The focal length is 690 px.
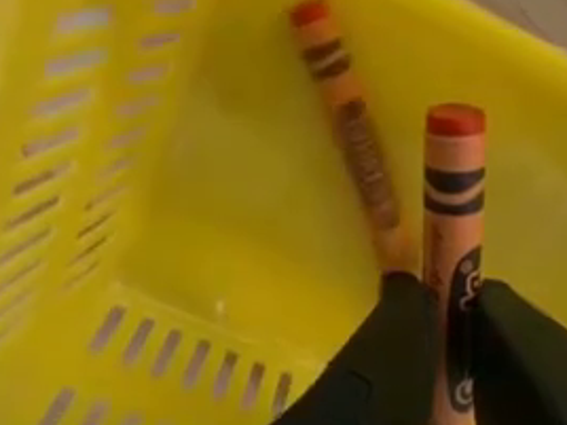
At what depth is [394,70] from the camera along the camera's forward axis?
14.1cm

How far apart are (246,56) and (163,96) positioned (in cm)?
1.9

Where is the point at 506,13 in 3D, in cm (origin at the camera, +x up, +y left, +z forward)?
(4.0, -4.5, 13.2)

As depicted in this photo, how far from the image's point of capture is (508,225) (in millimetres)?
152

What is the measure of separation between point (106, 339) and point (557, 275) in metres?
0.106

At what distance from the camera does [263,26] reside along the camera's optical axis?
0.141 metres

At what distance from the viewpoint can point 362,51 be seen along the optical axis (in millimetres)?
140

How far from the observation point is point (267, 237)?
16.4 centimetres

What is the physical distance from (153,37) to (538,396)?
9.7cm

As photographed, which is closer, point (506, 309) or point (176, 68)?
point (506, 309)

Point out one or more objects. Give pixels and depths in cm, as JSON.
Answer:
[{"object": "orange crayon", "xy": [447, 212], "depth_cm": 9.3}, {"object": "yellow basket", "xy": [66, 172], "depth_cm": 12.7}]

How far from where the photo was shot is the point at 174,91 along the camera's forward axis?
0.148m

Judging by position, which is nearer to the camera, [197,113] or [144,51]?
[144,51]

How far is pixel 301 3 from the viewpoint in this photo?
0.137 meters

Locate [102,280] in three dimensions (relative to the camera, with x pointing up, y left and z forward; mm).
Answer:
(-16, 41, 168)

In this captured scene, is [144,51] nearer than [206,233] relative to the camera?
Yes

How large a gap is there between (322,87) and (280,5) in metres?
0.019

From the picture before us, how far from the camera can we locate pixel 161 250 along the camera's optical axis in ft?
0.556
